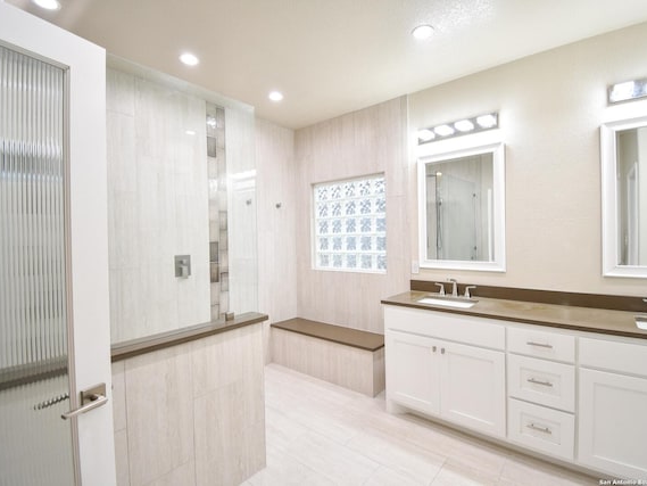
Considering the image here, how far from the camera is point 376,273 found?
325 cm

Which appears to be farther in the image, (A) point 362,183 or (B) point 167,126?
(A) point 362,183

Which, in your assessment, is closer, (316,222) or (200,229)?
(200,229)

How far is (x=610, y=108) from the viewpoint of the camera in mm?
2004

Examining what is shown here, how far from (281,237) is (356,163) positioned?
126 cm

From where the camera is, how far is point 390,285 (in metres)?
3.14

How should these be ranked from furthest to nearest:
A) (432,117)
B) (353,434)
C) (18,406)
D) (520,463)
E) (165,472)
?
1. (432,117)
2. (353,434)
3. (520,463)
4. (165,472)
5. (18,406)

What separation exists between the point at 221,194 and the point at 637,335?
7.78 feet

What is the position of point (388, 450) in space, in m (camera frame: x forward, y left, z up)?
(2.09, -0.44, -1.40)

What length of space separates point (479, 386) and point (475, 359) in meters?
0.18

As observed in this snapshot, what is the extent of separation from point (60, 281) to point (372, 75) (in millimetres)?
2526

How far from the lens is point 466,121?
2600 millimetres

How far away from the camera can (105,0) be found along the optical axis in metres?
1.74

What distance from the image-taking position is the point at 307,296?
3883 mm

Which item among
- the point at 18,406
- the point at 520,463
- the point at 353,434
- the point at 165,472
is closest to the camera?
the point at 18,406

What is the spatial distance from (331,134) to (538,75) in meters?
2.00

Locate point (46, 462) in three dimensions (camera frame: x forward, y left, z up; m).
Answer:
(0.96, 0.83, -0.66)

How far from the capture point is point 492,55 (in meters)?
2.28

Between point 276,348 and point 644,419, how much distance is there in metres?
3.01

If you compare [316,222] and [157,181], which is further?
[316,222]

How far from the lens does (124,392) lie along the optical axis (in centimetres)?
137

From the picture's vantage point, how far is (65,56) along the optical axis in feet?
3.23

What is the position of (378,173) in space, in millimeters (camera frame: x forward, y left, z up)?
(3268, -583, 730)
